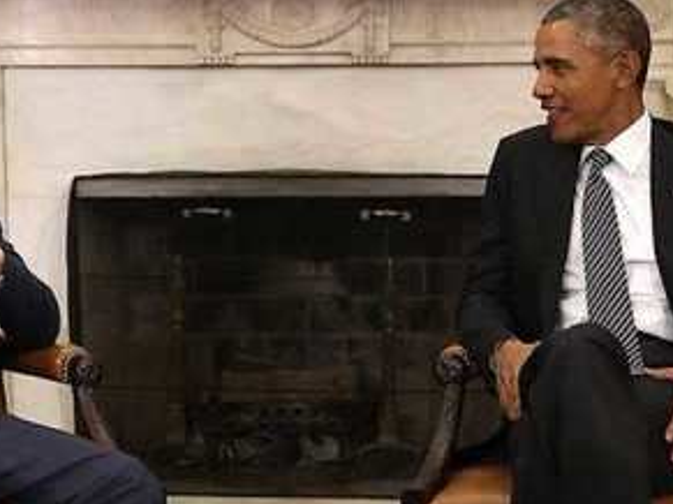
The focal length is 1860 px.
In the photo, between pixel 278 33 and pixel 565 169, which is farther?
pixel 278 33

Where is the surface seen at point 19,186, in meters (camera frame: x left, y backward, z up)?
(0.98, -5.71, 0.20)

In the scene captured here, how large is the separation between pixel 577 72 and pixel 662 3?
6.63 ft

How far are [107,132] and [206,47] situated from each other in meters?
0.41

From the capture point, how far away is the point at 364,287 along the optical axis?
5550mm

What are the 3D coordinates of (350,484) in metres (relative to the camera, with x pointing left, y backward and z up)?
(-0.04, -5.57, -0.70)

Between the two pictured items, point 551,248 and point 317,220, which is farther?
point 317,220

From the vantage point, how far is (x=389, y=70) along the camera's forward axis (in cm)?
568

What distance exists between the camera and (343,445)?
18.3ft

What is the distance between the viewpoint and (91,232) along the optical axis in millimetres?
5569

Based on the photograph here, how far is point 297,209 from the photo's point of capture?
5517mm

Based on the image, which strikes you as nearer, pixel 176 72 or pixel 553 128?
pixel 553 128

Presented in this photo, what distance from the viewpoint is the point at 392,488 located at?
5.57 metres

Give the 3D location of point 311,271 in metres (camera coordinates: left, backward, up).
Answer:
(0.08, -5.55, -0.06)

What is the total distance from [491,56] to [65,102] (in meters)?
1.29

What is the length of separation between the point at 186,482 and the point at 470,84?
1.48 metres

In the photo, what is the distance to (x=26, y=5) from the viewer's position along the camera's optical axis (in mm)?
5613

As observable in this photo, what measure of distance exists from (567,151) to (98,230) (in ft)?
7.18

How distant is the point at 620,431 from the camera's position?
10.5 ft

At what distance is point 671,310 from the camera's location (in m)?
3.60

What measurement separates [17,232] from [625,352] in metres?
2.64
